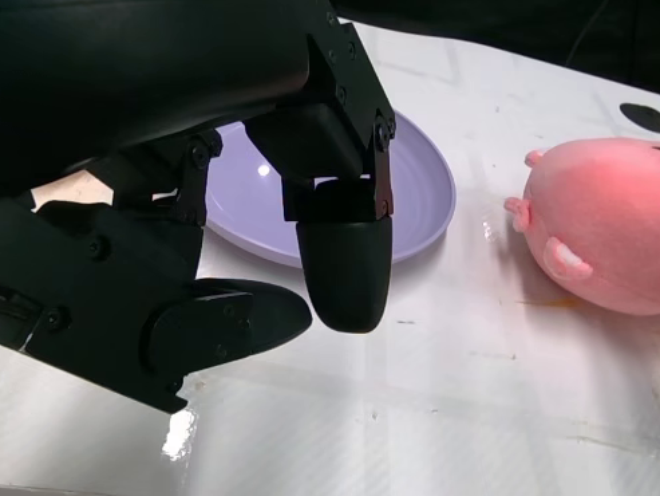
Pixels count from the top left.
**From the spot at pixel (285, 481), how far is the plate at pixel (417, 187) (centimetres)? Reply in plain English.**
Straight-line distance, the spot at pixel (285, 481) to the plate at pixel (417, 187): 21.6 cm.

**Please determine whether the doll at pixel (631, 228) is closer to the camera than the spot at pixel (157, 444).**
no

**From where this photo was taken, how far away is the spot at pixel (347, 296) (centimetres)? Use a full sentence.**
The spot at pixel (347, 296) sits 14.4 cm from the camera.

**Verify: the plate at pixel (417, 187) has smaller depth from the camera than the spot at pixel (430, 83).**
yes

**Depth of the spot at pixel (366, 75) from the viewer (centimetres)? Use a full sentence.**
The image puts the spot at pixel (366, 75) at a depth of 12.6 cm.

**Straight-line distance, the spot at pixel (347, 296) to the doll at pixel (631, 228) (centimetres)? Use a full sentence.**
The vector from the spot at pixel (347, 296) to the doll at pixel (631, 228) has a length of 21.9 cm.

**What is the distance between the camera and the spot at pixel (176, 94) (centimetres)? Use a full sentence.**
The distance between the lens and the spot at pixel (176, 94) is 6.8 cm.

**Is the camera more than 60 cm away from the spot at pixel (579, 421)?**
no

